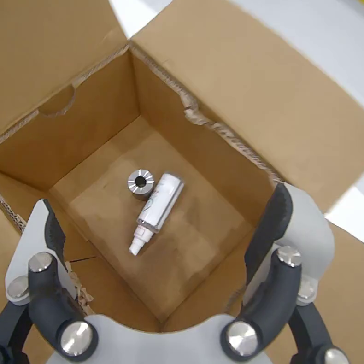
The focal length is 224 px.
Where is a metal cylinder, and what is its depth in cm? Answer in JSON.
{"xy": [139, 183], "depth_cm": 34.4}
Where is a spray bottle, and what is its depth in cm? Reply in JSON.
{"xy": [158, 204], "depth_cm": 33.6}
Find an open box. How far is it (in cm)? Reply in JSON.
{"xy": [251, 85], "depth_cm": 25.2}
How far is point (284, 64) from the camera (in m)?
0.254
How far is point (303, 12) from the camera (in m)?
1.386
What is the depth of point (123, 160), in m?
0.393
